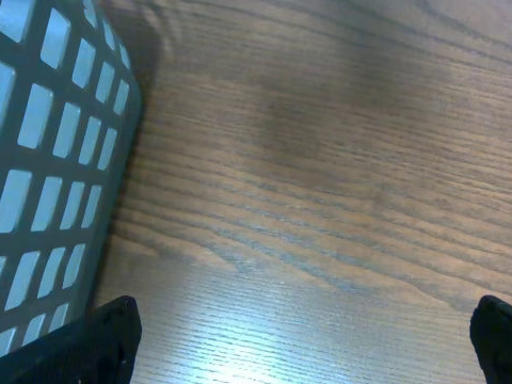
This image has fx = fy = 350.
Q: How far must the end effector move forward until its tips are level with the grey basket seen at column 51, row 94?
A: 8 centimetres
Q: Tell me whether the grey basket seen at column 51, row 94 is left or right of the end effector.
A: left
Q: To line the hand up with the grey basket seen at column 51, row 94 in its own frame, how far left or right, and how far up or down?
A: 11 centimetres left; 5 centimetres up
